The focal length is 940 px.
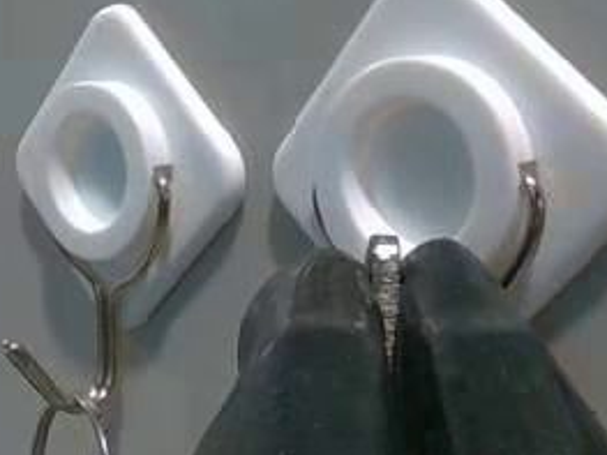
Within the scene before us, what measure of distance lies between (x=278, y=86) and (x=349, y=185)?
2.0 centimetres

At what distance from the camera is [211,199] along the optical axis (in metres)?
0.132

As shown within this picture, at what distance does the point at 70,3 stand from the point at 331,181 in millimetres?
64

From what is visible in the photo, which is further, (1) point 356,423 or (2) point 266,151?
(2) point 266,151

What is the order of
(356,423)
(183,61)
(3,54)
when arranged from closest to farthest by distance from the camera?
(356,423) → (183,61) → (3,54)

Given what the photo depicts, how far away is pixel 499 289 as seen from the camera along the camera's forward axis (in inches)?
3.87

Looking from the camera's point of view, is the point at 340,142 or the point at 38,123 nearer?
the point at 340,142

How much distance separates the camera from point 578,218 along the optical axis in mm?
101

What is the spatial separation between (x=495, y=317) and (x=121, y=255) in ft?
0.233

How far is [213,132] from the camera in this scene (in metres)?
0.131

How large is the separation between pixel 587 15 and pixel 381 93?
0.082ft

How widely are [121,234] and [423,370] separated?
0.232ft

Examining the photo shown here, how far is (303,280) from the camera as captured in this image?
0.308 ft

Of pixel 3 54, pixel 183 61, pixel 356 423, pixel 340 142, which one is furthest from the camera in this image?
pixel 3 54

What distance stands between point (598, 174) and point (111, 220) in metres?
0.074

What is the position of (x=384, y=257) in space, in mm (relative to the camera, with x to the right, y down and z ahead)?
(9, 4, 109)

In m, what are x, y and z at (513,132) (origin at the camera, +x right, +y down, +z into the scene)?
(0.023, -0.010, 0.103)

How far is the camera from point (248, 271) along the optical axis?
135mm

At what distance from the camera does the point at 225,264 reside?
13.7cm

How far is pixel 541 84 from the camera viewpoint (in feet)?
0.335

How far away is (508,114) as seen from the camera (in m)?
0.103

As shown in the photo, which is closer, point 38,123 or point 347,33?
point 347,33

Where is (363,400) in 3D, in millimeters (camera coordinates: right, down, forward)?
(5, 13, 71)
